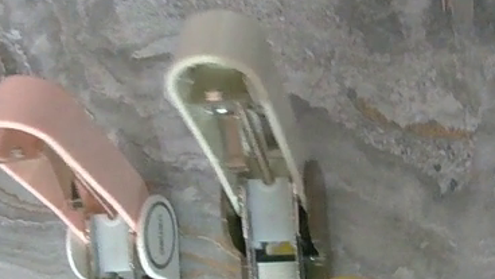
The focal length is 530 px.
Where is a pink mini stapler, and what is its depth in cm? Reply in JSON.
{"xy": [34, 130], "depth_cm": 12.2}
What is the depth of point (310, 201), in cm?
14.7
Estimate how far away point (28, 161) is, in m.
0.145
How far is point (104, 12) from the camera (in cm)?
20.3
